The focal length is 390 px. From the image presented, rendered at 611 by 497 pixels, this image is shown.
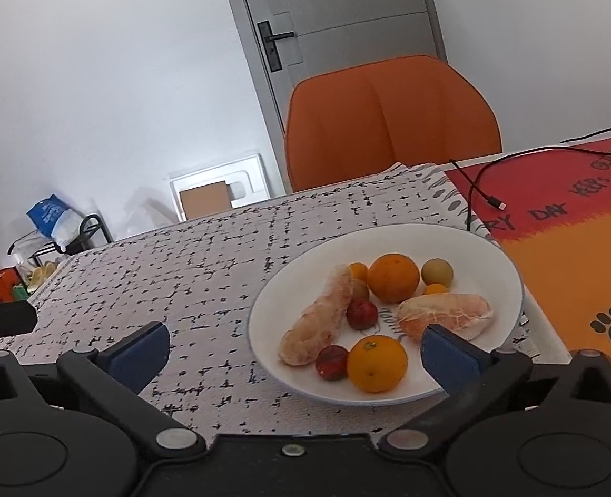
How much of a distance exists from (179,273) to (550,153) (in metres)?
0.571

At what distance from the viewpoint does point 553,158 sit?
0.503m

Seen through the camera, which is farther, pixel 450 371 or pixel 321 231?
pixel 321 231

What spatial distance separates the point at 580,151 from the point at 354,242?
437 mm

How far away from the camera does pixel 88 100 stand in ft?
5.371

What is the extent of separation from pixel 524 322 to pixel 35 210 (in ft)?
6.930

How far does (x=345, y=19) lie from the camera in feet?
4.921

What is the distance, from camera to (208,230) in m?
0.574

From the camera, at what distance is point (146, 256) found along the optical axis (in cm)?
55.2

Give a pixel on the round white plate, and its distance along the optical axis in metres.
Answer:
(456,242), 0.321 metres

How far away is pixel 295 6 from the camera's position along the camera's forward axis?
57.91 inches

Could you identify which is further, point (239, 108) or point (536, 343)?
point (239, 108)

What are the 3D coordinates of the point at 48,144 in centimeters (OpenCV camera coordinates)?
(-137.4, -54.6, 172.4)

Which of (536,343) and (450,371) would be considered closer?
(450,371)

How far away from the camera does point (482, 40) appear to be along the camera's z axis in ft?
3.811

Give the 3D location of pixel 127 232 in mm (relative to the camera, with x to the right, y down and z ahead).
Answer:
(-834, -69, 1712)

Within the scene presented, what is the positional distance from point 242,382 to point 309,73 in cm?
158.5

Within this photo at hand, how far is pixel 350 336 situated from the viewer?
0.980 feet
